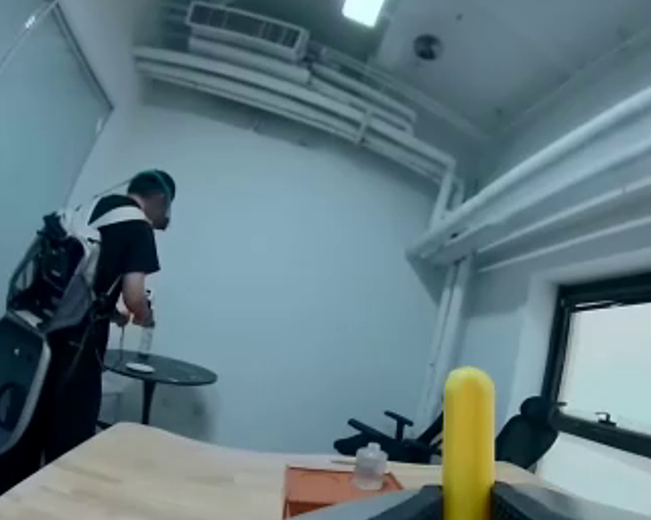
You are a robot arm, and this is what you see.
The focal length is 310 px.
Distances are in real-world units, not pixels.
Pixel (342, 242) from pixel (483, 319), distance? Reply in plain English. Between pixel (342, 242) and pixel (483, 319), the distance is 4.2 feet.
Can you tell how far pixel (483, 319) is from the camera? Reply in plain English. Measured from the camera, pixel (483, 319) is 6.5 feet away.
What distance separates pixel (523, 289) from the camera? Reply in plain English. Pixel (523, 289) lies at roughly 5.4 feet from the camera.
